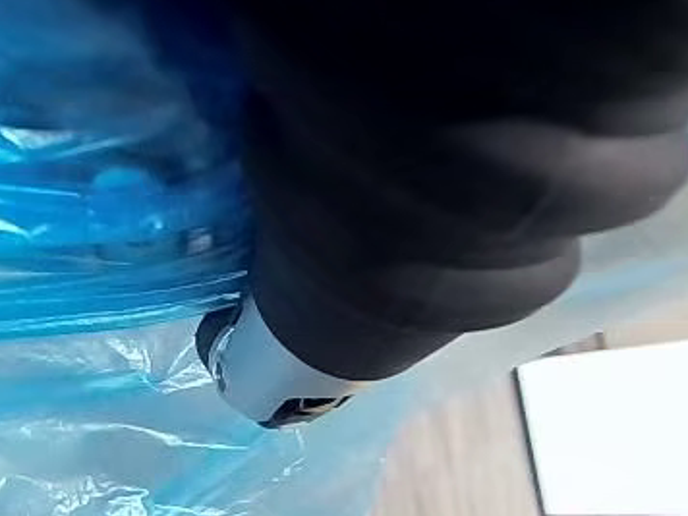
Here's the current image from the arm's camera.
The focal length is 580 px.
the spot at pixel 565,250 depth from viewpoint ... 8.6 centimetres
distance the spot at pixel 223,312 to the spot at pixel 565,250 ... 7.3 centimetres
estimated 3D distance, the spot at pixel 426,294 to the spot at pixel 553,279 ... 1.9 centimetres
the spot at pixel 426,294 distance to camera ... 8.7 centimetres
